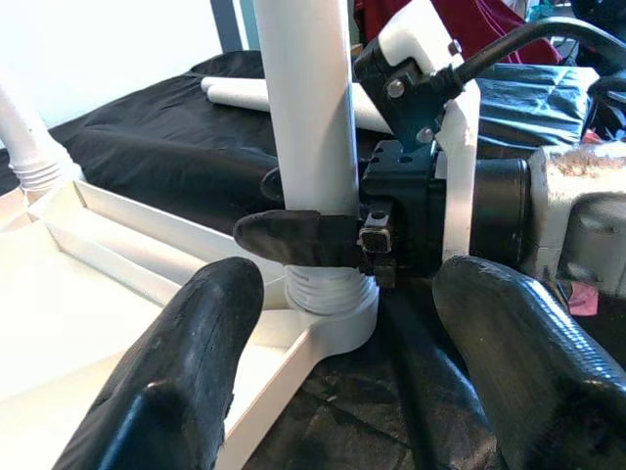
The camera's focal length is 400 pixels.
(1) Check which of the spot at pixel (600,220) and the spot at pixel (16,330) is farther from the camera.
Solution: the spot at pixel (16,330)
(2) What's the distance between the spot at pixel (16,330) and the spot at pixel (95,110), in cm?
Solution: about 48.7 cm
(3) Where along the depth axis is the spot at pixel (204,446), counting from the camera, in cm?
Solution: about 6.5 cm
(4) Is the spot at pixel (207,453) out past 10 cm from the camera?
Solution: no
